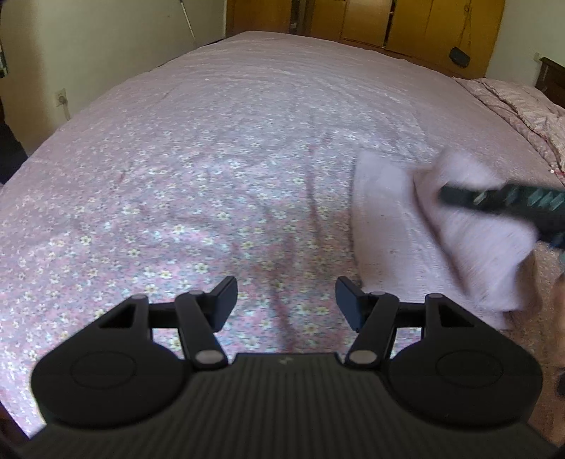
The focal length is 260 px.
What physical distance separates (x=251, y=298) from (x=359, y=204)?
0.558 ft

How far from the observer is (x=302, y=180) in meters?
0.323

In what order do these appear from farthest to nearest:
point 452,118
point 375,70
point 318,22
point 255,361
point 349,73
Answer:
point 318,22
point 375,70
point 349,73
point 452,118
point 255,361

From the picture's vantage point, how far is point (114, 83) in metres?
1.392

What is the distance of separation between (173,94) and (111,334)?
549 mm

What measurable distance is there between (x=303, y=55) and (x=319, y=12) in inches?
85.54

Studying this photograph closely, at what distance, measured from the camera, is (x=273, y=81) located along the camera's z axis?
1.846ft

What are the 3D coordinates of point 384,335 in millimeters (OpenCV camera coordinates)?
(28, 34, 68)

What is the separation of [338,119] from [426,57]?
267.8 cm

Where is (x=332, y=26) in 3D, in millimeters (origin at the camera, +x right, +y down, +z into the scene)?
(482, -2062, 2229)

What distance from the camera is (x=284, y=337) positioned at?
19.4 centimetres

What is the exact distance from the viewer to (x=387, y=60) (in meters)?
1.051

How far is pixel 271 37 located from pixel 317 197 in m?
1.135

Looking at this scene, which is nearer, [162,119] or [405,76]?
[162,119]

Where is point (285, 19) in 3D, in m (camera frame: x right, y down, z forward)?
(-0.026, -2.331, 2.432)

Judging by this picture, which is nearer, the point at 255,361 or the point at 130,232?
the point at 255,361

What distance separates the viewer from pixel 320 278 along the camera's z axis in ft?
0.771

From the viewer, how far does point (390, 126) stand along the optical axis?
472 mm

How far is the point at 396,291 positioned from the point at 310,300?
0.086 m

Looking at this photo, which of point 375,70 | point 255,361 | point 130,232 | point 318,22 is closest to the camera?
point 255,361

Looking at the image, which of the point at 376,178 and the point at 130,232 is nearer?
the point at 130,232

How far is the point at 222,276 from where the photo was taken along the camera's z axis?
0.224 m

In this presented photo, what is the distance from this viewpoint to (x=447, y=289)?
0.235 m
